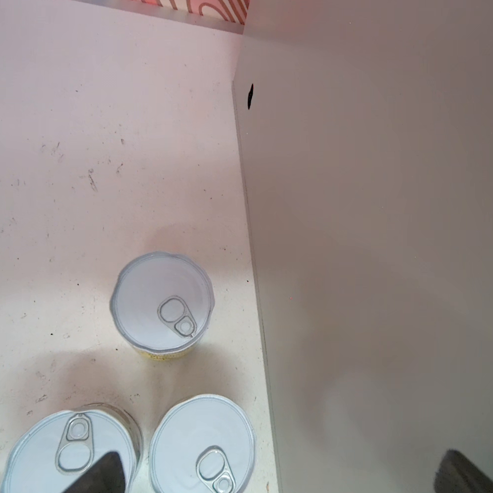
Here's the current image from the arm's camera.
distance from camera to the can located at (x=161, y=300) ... 25 centimetres
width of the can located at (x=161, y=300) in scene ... 7 centimetres
